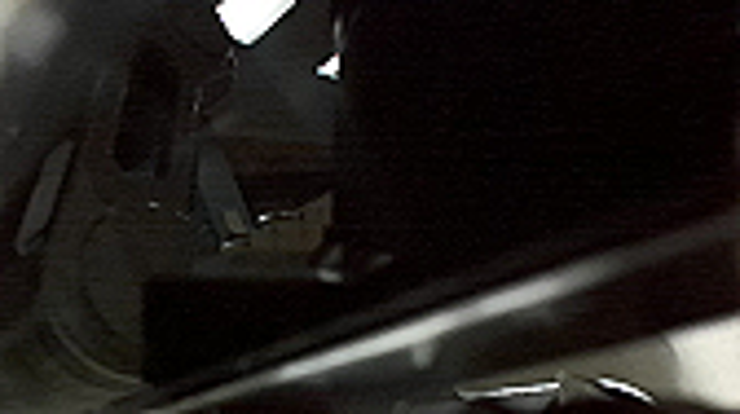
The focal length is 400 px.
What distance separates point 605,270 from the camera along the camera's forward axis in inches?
1.65

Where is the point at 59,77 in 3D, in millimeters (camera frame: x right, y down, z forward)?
(-81, -34, 104)

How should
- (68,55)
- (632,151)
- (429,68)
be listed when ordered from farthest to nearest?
(68,55) → (429,68) → (632,151)

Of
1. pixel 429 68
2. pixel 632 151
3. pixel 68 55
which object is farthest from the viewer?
pixel 68 55

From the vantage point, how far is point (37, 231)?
0.319 ft

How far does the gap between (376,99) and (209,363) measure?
48mm

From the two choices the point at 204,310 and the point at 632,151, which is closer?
the point at 632,151

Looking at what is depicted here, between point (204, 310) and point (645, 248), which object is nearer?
point (645, 248)

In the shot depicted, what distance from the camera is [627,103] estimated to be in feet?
0.123

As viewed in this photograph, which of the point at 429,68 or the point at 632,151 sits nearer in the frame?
the point at 632,151

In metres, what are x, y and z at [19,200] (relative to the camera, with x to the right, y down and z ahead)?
(-0.089, -0.002, 0.101)

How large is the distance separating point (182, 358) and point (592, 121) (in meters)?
0.066

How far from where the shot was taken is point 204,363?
0.061 m

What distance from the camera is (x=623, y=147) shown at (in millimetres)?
38

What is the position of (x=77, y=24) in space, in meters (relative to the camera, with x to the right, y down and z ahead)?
(-0.077, -0.048, 0.104)

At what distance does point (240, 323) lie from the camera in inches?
2.38

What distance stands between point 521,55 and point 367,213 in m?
0.028

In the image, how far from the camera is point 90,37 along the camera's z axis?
106 mm

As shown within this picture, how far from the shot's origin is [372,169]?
0.058m

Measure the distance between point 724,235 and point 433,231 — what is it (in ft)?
0.095

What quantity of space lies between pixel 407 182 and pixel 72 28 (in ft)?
0.351

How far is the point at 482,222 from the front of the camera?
0.045m
